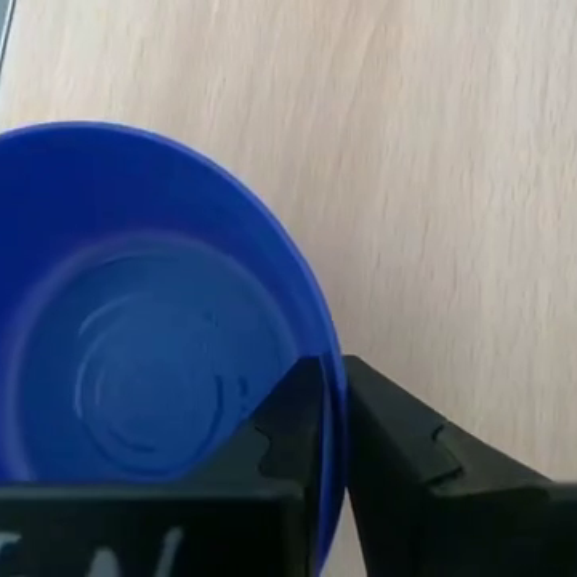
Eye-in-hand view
From the wrist camera view, how far is the solid blue mini bowl at column 76, row 313 from the fingertips? Report lengths in cm. No need to be exact. Tell me briefly. Answer: 8 cm from the fingertips.
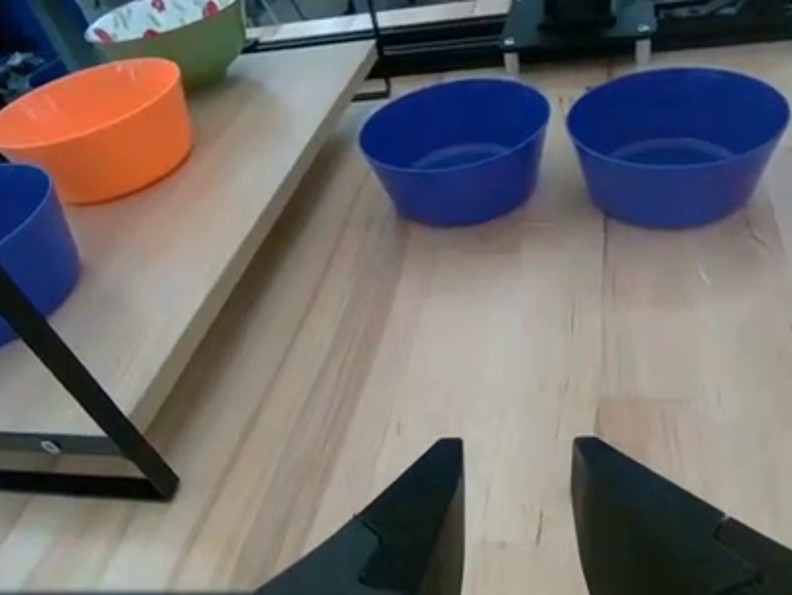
From the wrist camera view, how far is the blue bowl at column 676, row 129 from the fingertips? Report lengths in cm. No need to be exact. Tell me briefly. Answer: 38 cm from the fingertips.
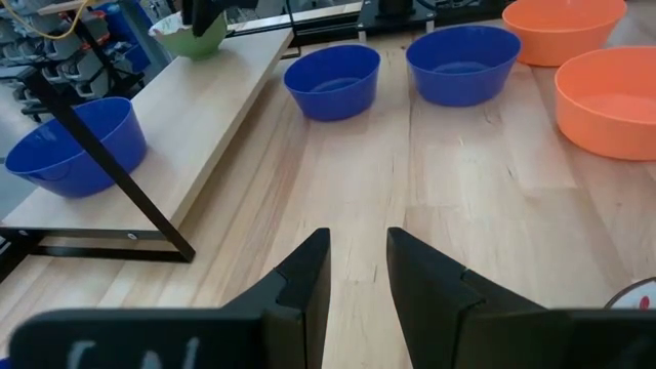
From the wrist camera view, how far is the solid blue mini bowl at column 331, row 77 from the fingertips? Report lengths in cm. No need to be exact. Tell me briefly. Answer: 39 cm from the fingertips.
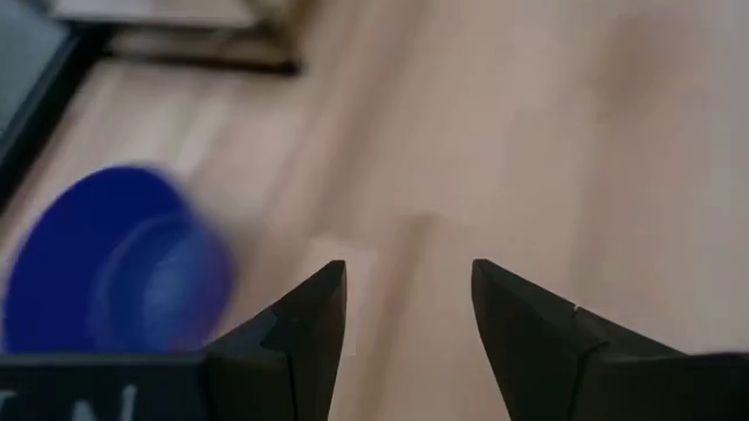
From the wrist camera view, how far is the solid blue mini bowl at column 121, row 284 from the fingertips? Report lengths in cm. No need to be exact. Tell me briefly. Answer: 21 cm from the fingertips.
